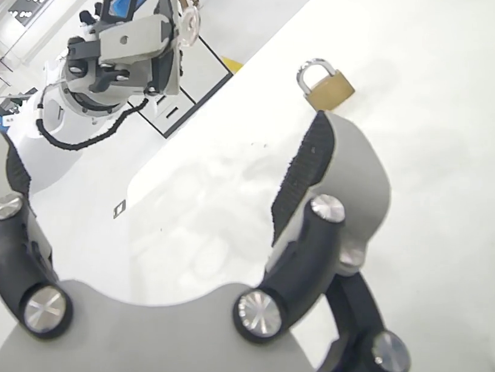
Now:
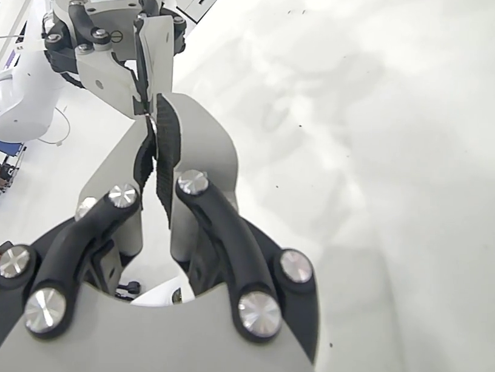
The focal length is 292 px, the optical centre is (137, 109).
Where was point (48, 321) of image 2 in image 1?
on the gripper
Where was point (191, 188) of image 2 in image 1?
moved
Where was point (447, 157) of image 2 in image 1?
[406, 296]
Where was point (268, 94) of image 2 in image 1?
[236, 220]
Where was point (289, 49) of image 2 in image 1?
[253, 178]
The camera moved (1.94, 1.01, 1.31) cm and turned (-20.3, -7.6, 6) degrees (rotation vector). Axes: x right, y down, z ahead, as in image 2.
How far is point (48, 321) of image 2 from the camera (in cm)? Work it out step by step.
In image 1: it moves with the camera, so can't triangulate
Depth ≈ 5.8 cm
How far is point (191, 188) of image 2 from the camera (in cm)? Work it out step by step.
In image 1: it moved, so can't triangulate
Depth ≈ 7.9 cm
